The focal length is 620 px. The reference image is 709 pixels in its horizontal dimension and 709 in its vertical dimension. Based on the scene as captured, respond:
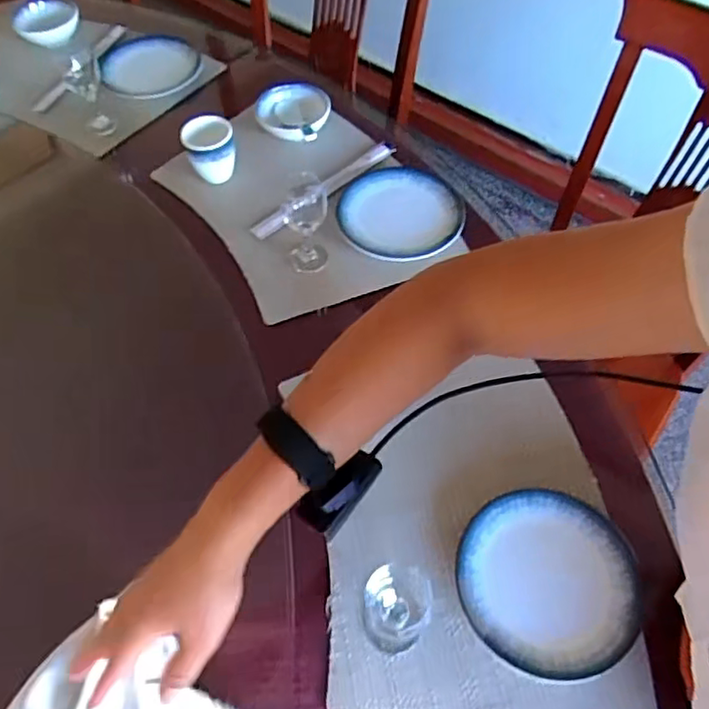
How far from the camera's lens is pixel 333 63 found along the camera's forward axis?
50.08 inches

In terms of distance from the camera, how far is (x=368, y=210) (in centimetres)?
87.2

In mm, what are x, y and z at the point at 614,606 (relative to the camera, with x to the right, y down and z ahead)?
(251, 243, 592)

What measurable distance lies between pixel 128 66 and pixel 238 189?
39.5 cm

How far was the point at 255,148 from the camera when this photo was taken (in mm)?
937

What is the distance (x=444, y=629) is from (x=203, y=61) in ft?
3.22

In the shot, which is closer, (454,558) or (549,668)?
(549,668)

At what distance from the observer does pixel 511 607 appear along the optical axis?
0.59 meters

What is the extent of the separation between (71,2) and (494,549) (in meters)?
1.16

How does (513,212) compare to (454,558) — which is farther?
(513,212)

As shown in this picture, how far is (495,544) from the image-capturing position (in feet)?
2.05

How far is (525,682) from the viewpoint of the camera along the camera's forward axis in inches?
22.12

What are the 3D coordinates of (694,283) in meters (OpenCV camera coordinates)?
(0.171, -0.036, 0.309)

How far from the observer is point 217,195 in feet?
2.99

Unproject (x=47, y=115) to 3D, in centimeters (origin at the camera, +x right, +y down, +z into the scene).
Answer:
(-48.9, -38.1, 98.6)

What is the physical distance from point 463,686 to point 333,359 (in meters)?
0.36

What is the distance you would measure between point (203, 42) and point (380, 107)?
962 mm

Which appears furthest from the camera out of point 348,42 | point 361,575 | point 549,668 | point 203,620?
point 348,42

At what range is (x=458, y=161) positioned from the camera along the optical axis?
1.96 meters

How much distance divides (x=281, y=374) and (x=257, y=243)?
0.22 m

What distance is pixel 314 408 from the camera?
1.371 ft

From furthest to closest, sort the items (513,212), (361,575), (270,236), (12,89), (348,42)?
1. (513,212)
2. (348,42)
3. (12,89)
4. (270,236)
5. (361,575)

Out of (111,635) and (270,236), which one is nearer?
(111,635)
